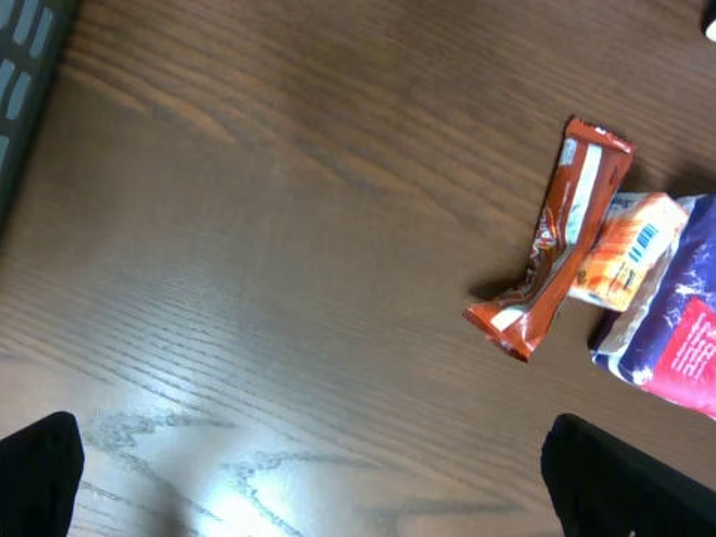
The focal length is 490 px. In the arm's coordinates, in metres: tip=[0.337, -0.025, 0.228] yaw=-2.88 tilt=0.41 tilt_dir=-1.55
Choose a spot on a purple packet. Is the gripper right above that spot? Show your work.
Purple packet: at (689, 345)
Going straight down, the gripper lands at: (273, 296)
Error right in the image: about 0.256 m
Error up in the image: about -0.023 m
Image right, in the arm's axes = (cos(yaw), sin(yaw)) = (cos(-2.88), sin(-2.88)) = (-0.966, -0.259)
Image up, in the arm's axes = (-sin(yaw), cos(yaw)) = (0.259, -0.966)
Move = error right * image right + error up * image up = 0.256 * (-0.966, -0.259) + (-0.023) * (0.259, -0.966) = (-0.253, -0.044) m
Goal = tip + move = (0.337, -0.025) + (-0.253, -0.044) = (0.084, -0.069) m
Length of the move = sqrt((-0.253)^2 + (-0.044)^2) = 0.257 m
Lined up (within 0.02 m)? 0.257 >= 0.02, so no
